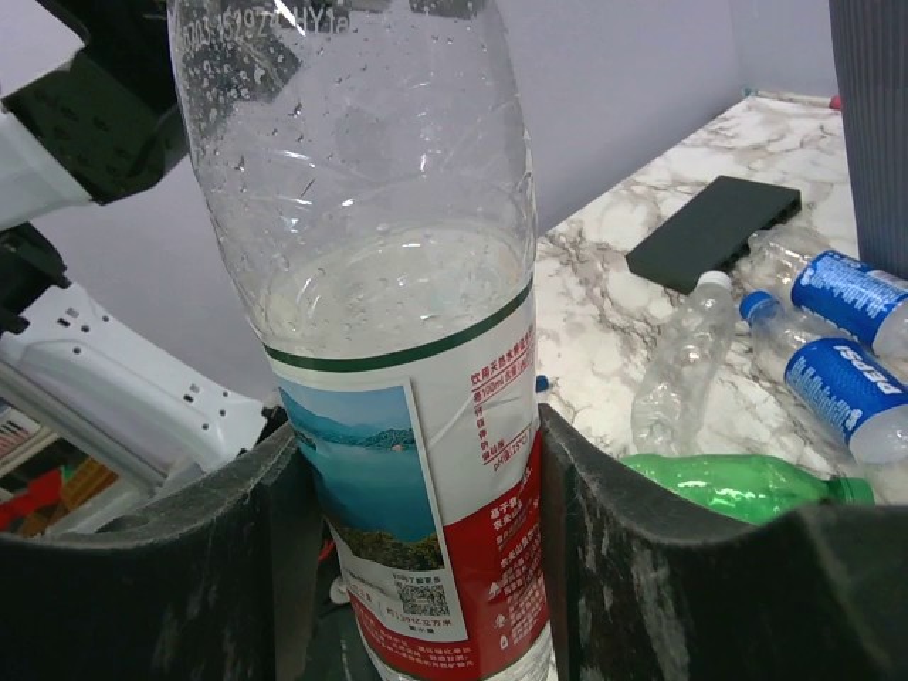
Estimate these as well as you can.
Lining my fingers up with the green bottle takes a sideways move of 20cm to the right.
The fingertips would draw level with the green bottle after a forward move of 8cm.
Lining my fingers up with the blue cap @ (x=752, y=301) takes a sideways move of 27cm to the right.
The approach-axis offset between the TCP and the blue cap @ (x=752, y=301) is 26cm.
